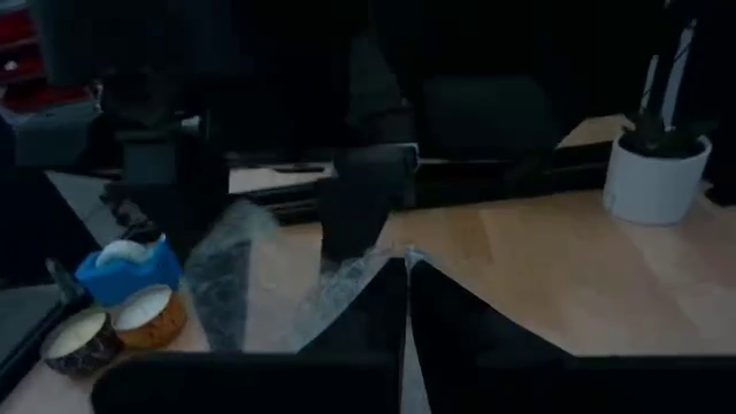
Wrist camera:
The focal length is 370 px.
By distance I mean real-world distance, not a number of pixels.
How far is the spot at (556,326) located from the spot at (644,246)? It comes to 13.4 cm.
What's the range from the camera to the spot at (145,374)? It's roughly 3.4 cm from the lens.
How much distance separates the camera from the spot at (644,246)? About 35.0 cm.
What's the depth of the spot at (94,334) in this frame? It's roughly 34.2 cm from the lens.
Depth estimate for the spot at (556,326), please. Roughly 30.1 cm from the viewpoint.
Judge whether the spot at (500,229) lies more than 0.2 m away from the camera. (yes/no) Yes
